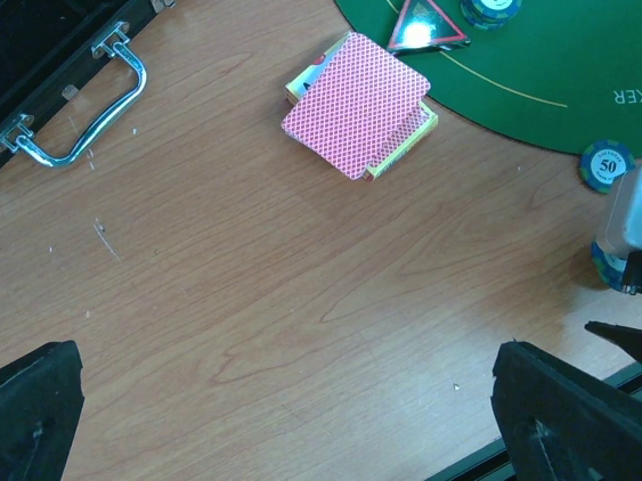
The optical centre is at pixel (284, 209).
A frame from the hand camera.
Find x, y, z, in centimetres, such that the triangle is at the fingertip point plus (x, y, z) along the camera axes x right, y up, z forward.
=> 10.5, 17.2, 24.1
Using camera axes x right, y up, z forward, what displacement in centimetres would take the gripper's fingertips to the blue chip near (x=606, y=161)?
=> 23.6, 7.0, 23.0
